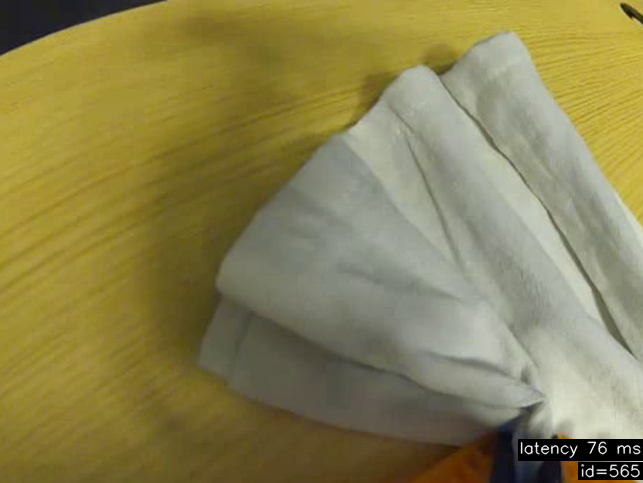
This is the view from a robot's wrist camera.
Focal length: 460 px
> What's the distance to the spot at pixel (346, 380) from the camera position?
123mm
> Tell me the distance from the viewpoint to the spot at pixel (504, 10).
229mm
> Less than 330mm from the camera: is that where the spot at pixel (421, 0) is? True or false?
True
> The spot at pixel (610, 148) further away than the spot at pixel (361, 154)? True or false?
True
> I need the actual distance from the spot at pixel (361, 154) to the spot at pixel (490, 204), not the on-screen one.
51mm
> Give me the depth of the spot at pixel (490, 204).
155mm
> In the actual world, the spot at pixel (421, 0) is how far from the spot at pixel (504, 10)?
68mm
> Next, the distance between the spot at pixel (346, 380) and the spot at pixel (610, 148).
208mm
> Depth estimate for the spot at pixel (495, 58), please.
175mm
